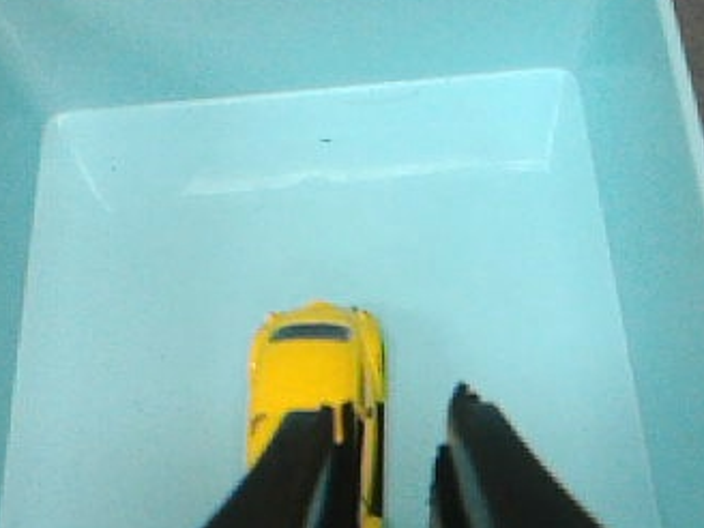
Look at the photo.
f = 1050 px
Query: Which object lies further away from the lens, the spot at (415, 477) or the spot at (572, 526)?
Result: spot at (415, 477)
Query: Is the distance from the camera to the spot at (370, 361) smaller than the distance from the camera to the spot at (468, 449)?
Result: no
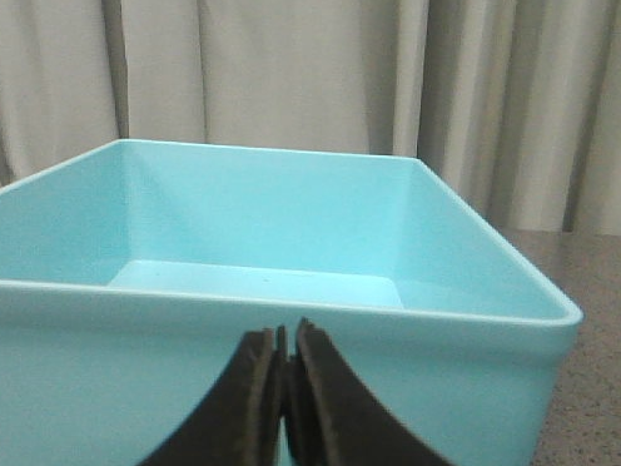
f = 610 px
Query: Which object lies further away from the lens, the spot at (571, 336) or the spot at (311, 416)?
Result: spot at (571, 336)
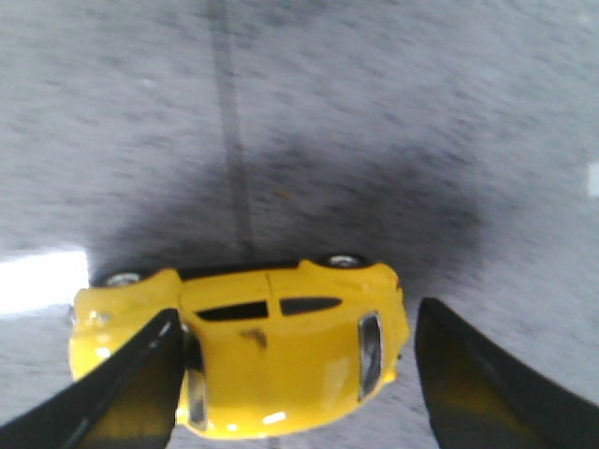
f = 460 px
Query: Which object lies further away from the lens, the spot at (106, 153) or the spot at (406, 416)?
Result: spot at (406, 416)
